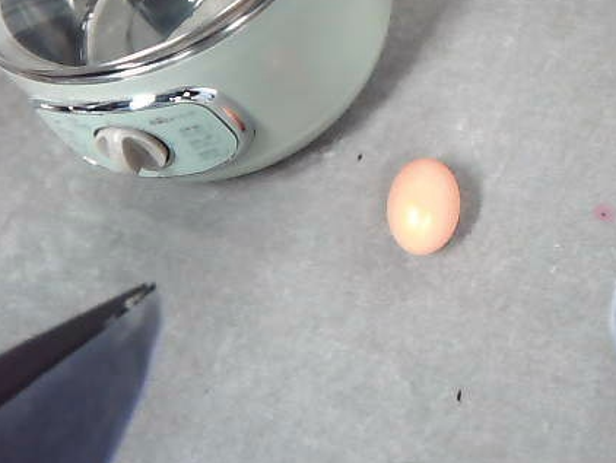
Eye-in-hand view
Would someone who claims the knob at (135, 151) lies right of the image centre be mistaken?
Answer: yes
If this photo were flipped top-to-bottom, would the egg at (424, 202) appear to the left or right of the knob?
Answer: right
